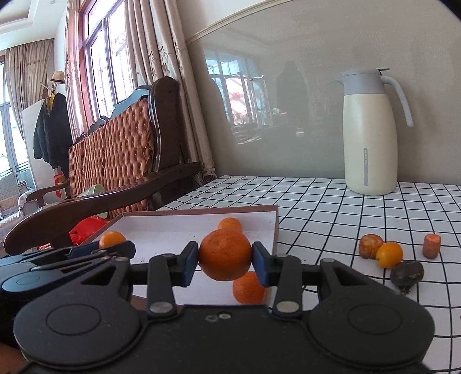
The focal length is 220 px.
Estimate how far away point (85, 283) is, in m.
0.065
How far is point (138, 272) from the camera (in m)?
0.086
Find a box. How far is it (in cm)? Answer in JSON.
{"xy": [164, 231], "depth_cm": 41.1}
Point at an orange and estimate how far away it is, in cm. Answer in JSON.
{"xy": [224, 251], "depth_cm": 12.1}
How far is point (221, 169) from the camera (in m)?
0.804
